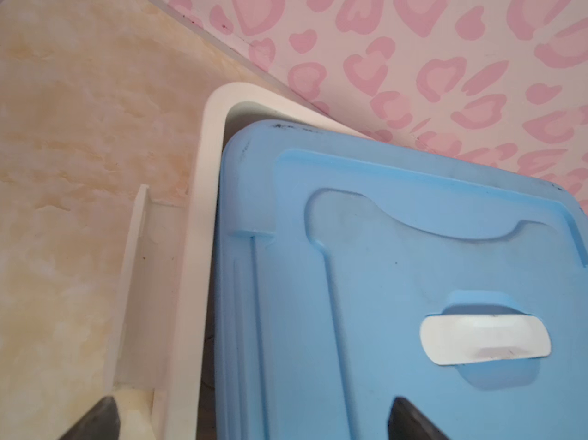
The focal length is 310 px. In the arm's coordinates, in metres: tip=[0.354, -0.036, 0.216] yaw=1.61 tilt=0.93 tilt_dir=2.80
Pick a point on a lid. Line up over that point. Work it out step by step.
Lid: at (418, 249)
Where the gripper would land: (204, 404)
Offset right in the image ≈ 0.129 m
Offset up in the image ≈ 0.076 m
Image right, in the arm's axes = (cos(yaw), sin(yaw)) = (cos(1.61), sin(1.61)) = (-0.039, 0.999)
Image up, in the arm's axes = (-sin(yaw), cos(yaw)) = (-0.999, -0.039)
Move = offset right * image right + offset up * image up = 0.129 * (-0.039, 0.999) + 0.076 * (-0.999, -0.039) = (-0.081, 0.126) m
Goal = tip + move = (0.354, -0.036) + (-0.081, 0.126) = (0.273, 0.090) m
Length of the move = sqrt((-0.081)^2 + 0.126^2) = 0.150 m
Lined up before the move (within 0.02 m)? 0.150 >= 0.02, so no
